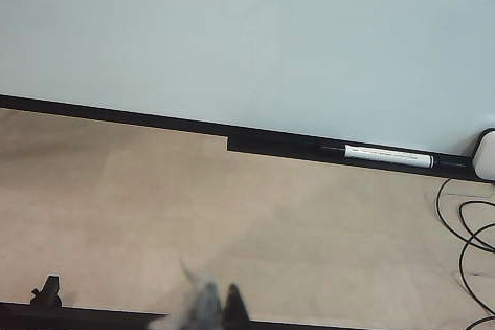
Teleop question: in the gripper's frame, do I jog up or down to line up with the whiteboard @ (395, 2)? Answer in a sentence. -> Shift down.
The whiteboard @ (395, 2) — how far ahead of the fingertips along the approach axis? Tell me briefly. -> Estimated 42.2 cm.
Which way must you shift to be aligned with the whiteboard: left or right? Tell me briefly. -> Hmm, right.
